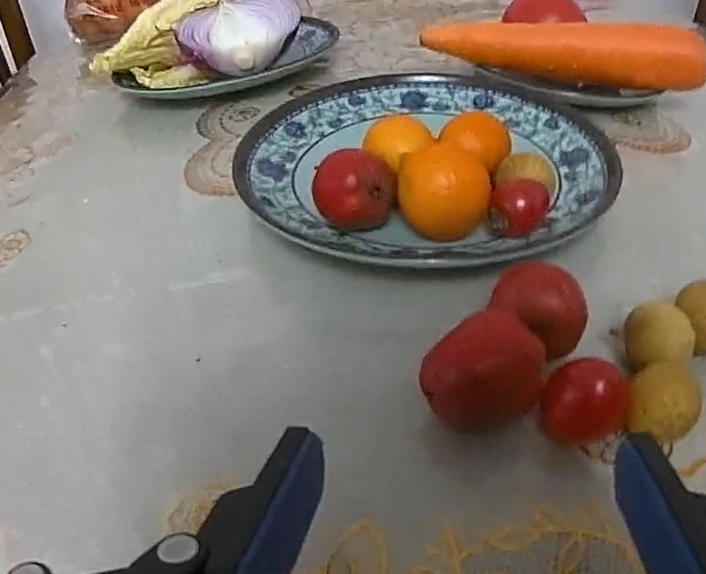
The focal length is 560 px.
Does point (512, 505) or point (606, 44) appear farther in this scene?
point (606, 44)

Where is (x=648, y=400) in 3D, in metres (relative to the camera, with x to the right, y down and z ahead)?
(0.080, 0.032, 0.135)

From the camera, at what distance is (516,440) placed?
150 mm

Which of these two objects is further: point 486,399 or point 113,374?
point 113,374

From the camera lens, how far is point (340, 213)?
0.679 feet

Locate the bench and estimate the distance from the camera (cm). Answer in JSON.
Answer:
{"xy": [80, 328], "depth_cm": 19.9}

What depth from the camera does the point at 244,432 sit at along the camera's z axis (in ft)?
0.526

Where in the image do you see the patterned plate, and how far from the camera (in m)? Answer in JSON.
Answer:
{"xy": [571, 146], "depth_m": 0.256}

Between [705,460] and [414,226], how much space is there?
5.13 inches

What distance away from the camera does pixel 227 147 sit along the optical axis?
0.300m

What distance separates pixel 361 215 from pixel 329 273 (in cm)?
2.5

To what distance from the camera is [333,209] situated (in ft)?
0.680

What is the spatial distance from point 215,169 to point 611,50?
237mm

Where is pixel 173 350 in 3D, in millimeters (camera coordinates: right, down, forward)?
(-64, 22, 188)

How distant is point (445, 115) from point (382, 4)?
330mm

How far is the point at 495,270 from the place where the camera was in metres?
0.206

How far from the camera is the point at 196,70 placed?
35.0cm

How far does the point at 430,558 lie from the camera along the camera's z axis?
0.414ft

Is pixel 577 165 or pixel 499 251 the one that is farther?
pixel 577 165
